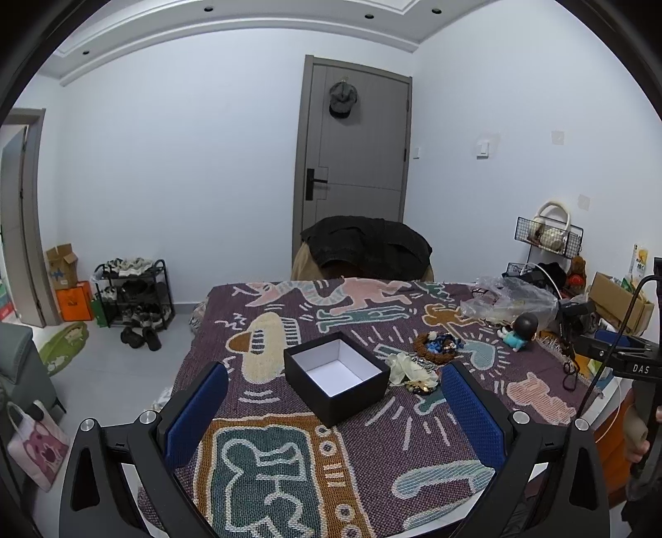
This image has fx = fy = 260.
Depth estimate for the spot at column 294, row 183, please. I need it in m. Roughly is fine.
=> 1.7 m
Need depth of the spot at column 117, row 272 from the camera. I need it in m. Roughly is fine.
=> 1.4 m
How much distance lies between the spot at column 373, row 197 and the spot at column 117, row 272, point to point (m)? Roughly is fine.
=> 2.1 m
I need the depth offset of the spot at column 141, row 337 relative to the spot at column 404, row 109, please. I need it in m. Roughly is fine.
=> -0.2 m
